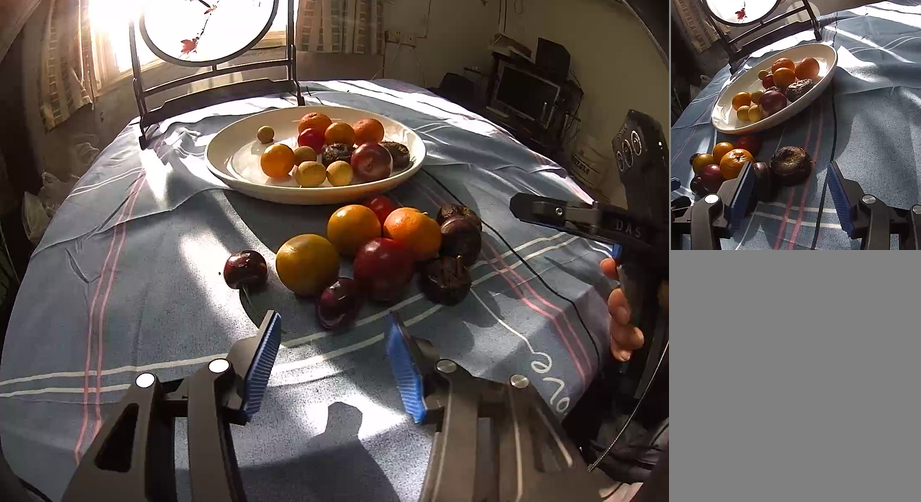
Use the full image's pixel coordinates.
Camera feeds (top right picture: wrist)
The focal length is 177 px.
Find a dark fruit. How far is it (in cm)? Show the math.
Pixel: (790, 165)
Endpoints: (782, 147), (801, 183)
Apparent size = sqrt((801 - 782)^2 + (183 - 147)^2) = 41 px
True size: about 4.1 cm
Depth = focal length * true size / apparent size = 177 * 4.1 / 41 = 17.7 cm
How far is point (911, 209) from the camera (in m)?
0.064
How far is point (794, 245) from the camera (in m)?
0.116
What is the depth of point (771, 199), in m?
0.165
